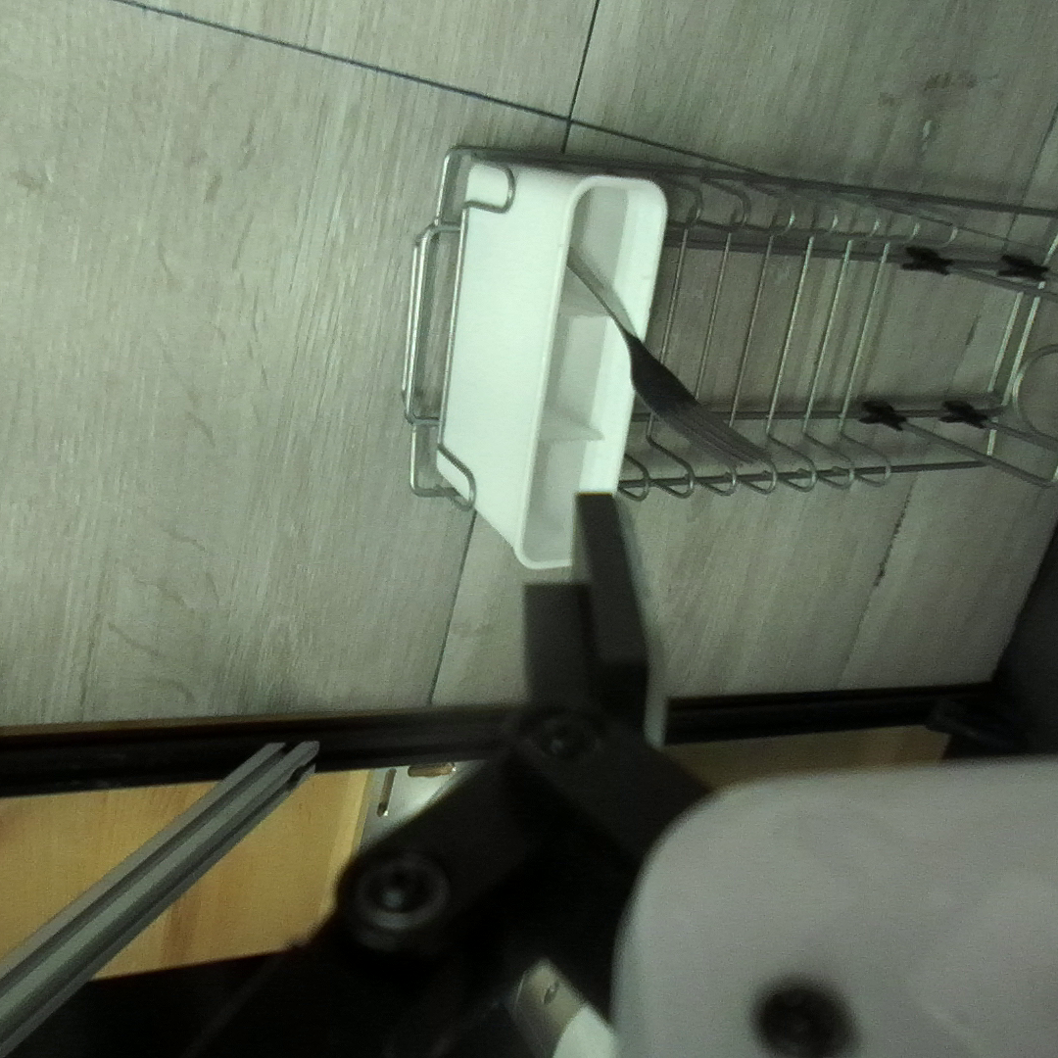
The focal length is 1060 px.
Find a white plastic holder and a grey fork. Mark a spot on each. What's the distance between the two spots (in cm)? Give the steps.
White plastic holder: pixel (510, 372), depth ~ 42.3 cm
Grey fork: pixel (689, 404), depth ~ 40.5 cm
Gap in the image plane ~ 7.0 cm
Depth gap = 42.3 - 40.5 = 1.8 cm
Straight-line distance = sqrt(gap in the image plane**2 + depth gap**2) = sqrt(7.0**2 + 1.8**2) = 7.2 cm
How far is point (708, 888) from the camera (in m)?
0.08
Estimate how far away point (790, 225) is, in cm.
54.6
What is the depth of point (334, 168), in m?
0.44
